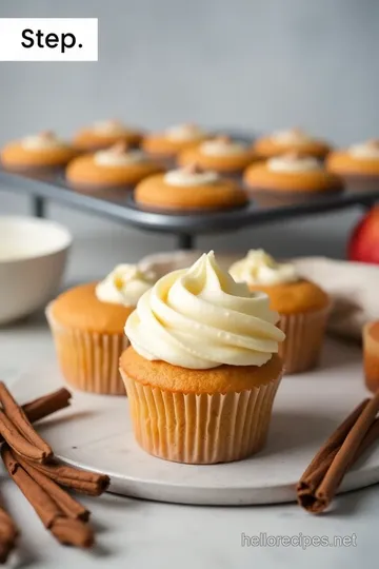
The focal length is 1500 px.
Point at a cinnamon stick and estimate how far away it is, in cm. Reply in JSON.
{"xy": [76, 478], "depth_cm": 62.0}
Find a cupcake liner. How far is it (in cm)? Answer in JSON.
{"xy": [200, 423], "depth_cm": 64.5}
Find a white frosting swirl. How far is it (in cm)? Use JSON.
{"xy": [203, 319], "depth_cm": 64.4}
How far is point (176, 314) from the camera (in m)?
0.644
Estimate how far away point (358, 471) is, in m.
0.633
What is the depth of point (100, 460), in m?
0.644
